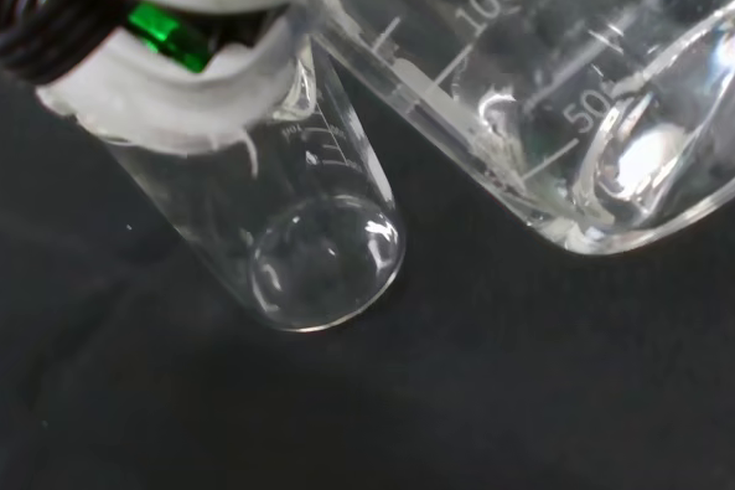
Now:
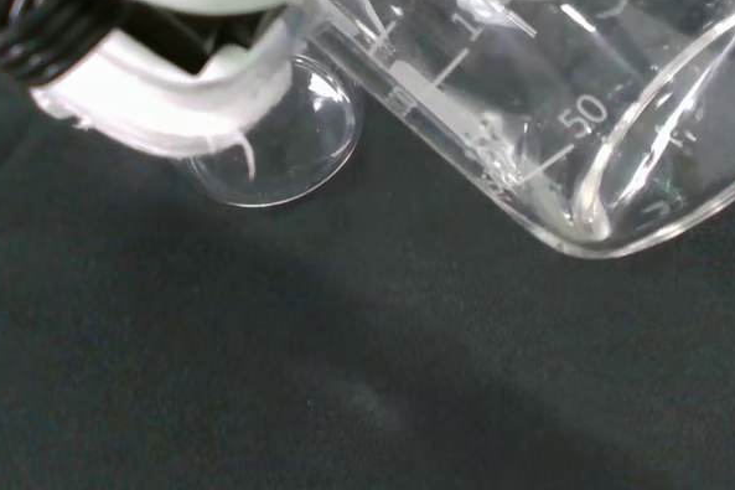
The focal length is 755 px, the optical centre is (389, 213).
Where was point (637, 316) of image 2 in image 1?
[690, 378]
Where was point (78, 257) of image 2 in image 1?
[160, 396]
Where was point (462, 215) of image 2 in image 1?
[503, 306]
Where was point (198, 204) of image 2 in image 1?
[263, 333]
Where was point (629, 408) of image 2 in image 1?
[694, 472]
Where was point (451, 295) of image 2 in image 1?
[500, 383]
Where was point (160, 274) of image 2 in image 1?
[230, 401]
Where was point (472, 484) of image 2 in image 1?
out of view
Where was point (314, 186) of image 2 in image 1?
[363, 302]
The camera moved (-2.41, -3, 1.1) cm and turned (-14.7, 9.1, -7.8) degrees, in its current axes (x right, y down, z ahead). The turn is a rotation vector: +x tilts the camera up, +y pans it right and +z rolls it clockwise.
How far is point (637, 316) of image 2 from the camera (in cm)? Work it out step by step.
Match in image 1: (690, 378)
Lens distortion: small
Corrected for the turn = (690, 378) rotated by (14.7, -9.1, 7.8) degrees = (542, 207)
Disparity in y = 207 - 316 = -109 px
Pixels from centre = 207 - 213 = -6 px
Depth = (focal length * move down - pixels from centre * move ahead) / disparity = (755 * (-3) - (-6) * 1.1) / (-109) = (-2265 - (-6.6)) / (-109) = -2258.4 / (-109) = 20.7 cm
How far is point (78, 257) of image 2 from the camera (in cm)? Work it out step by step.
Match in image 1: (160, 396)
Lens distortion: small
Corrected for the turn = (160, 396) rotated by (14.7, -9.1, 7.8) degrees = (18, 162)
Disparity in y = 162 - 257 = -95 px
Pixels from centre = 162 - 213 = -51 px
Depth = (focal length * move down - pixels from centre * move ahead) / disparity = (755 * (-3) - (-51) * 1.1) / (-95) = (-2265 - (-56.1)) / (-95) = -2208.9 / (-95) = 23.3 cm
